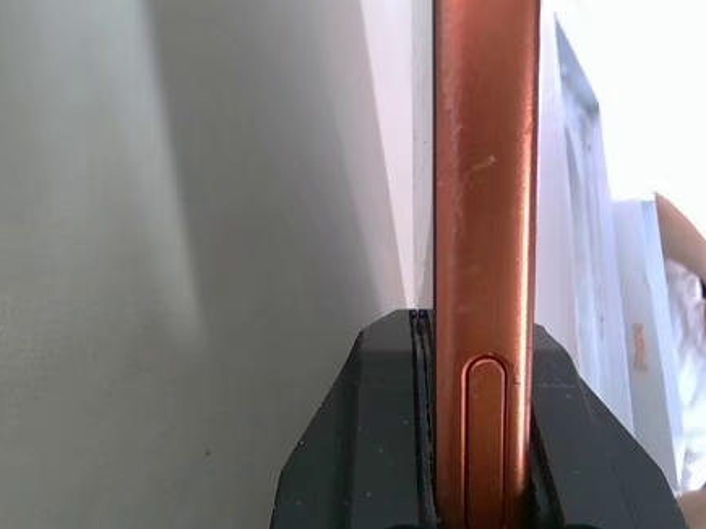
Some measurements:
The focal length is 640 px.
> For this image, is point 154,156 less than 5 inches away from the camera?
yes
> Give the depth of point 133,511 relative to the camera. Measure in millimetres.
about 78 millimetres
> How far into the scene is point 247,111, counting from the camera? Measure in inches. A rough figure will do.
about 4 inches
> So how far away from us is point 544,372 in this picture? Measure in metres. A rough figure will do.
about 0.07 metres
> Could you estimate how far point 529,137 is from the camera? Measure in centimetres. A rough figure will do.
about 6 centimetres
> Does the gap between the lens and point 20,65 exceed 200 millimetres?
no
